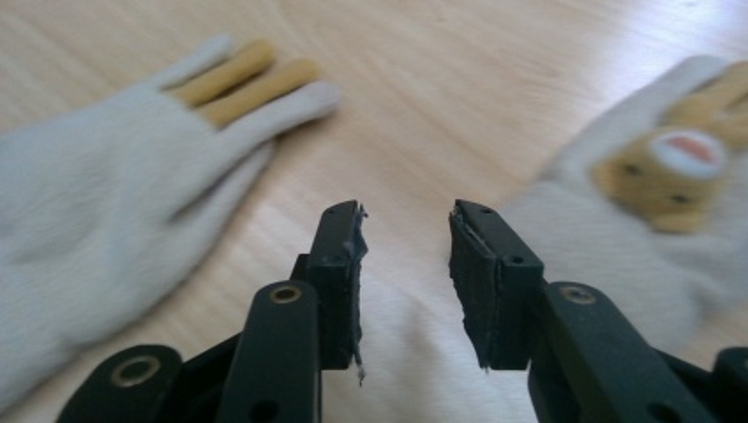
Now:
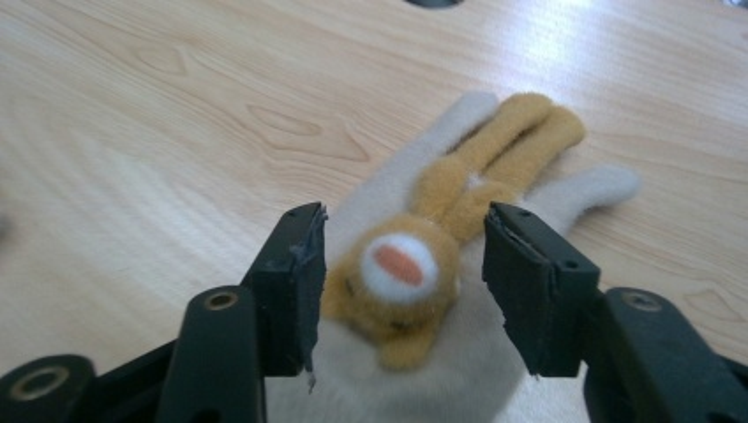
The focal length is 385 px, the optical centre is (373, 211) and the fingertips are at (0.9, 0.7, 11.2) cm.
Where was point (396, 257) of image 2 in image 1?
[690, 143]
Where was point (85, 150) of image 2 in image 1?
[378, 64]
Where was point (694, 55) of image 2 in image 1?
out of view
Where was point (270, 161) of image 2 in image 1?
[522, 91]
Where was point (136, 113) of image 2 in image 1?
[412, 44]
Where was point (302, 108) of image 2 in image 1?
[542, 55]
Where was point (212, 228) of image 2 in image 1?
[484, 130]
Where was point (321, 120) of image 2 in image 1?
[560, 67]
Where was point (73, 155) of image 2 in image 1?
[372, 68]
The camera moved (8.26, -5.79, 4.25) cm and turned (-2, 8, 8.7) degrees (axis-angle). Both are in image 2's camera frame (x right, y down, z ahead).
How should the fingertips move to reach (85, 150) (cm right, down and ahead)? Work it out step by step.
Same point in image 1: (378, 64)
Lens distortion: small
With the camera's turn undone = (378, 64) rotated by (2, -8, -8.7) degrees = (300, 52)
Disparity in x = 300 - 85 = 215 px
Pixels from centre = 300 - 373 = -73 px
Depth = (focal length · move right - pixels from centre · move ahead) / disparity = (385 · 8.26 - (-73) · 4.25) / 215 = (3180.1 - (-310.25)) / 215 = 3490.35 / 215 = 16.2 cm
Right of the camera ≈ -12.3 cm
Down from the camera ≈ -2.6 cm
From the fingertips = (right, down, depth) - fingertips = (-12.3, -2.6, 16.2) - (0.9, 0.7, 11.2) = (-13.2, -3.3, 5.0) cm
Between the fingers? no
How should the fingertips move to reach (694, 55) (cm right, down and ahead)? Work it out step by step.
Same point in image 1: out of view, so can't triangulate
Depth ≈ 22.0 cm
Right of the camera ≈ 18.5 cm
Down from the camera ≈ -9.0 cm
From the fingertips = (right, down, depth) - fingertips = (18.5, -9.0, 22.0) - (0.9, 0.7, 11.2) = (17.6, -9.7, 10.8) cm
Between the fingers? no
